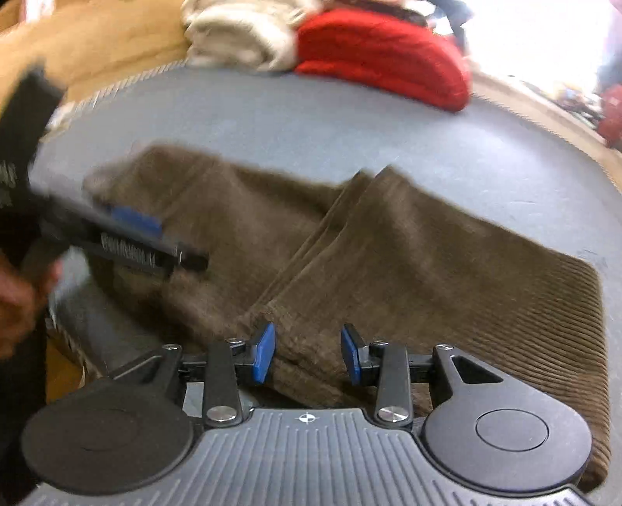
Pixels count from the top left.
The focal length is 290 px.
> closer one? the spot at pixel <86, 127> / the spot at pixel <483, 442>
spot at pixel <483, 442>
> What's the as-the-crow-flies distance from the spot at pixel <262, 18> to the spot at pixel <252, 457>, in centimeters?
116.8
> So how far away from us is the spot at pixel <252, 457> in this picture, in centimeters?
4.5
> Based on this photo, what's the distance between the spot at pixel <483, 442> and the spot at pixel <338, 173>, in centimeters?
35.1
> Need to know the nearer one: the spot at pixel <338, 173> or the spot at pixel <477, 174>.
spot at pixel <338, 173>
